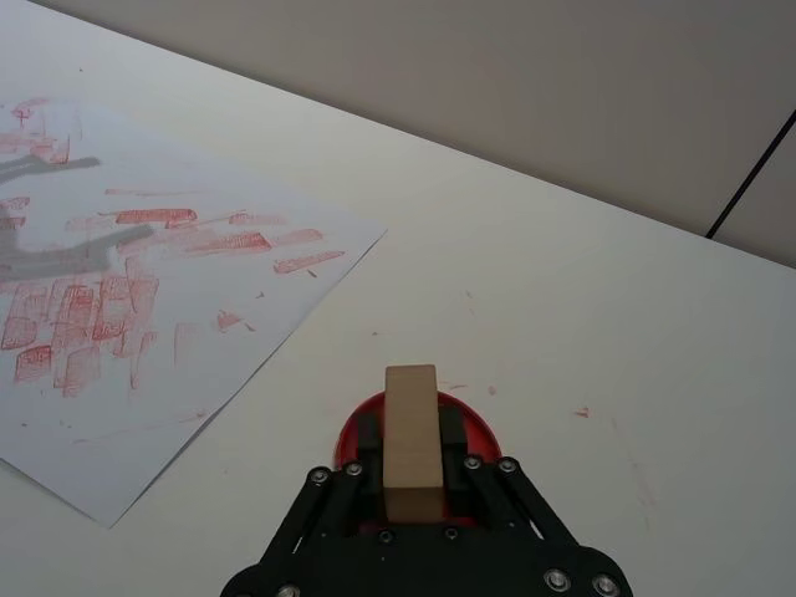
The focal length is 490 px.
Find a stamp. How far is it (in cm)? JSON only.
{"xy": [412, 442], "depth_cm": 14.9}
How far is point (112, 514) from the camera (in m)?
0.167
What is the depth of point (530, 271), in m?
0.304
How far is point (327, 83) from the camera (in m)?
0.434
